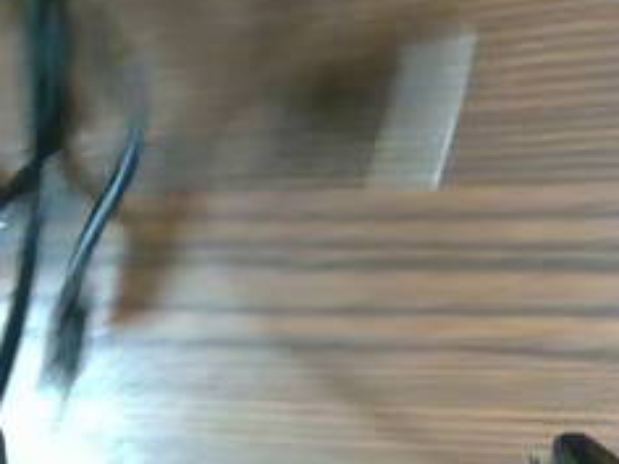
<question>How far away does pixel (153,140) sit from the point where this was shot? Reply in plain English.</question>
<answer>About 6.9 inches.</answer>
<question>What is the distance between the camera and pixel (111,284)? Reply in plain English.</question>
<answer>The depth is 7.7 inches.</answer>
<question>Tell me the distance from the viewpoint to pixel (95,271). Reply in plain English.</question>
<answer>It's 7.6 inches away.</answer>
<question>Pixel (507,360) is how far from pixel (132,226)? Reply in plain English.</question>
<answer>About 3.3 inches, straight-line.</answer>
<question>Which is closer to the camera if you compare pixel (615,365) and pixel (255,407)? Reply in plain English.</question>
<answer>Pixel (615,365) is nearer.</answer>
